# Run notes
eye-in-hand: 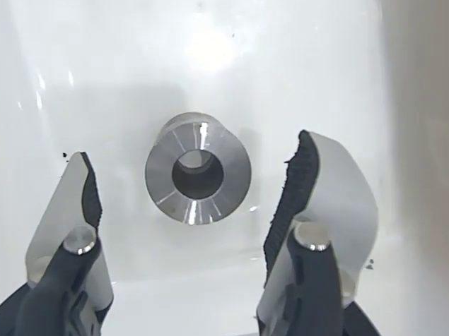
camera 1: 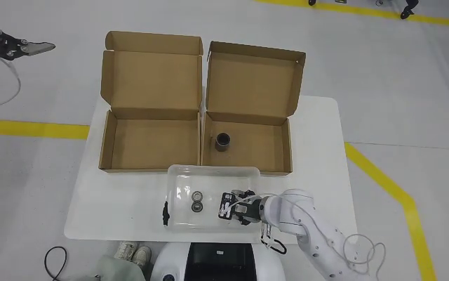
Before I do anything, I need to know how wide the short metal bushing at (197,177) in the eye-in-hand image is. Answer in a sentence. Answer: The real-world width of the short metal bushing at (197,177) in the eye-in-hand image is close to 4 centimeters.
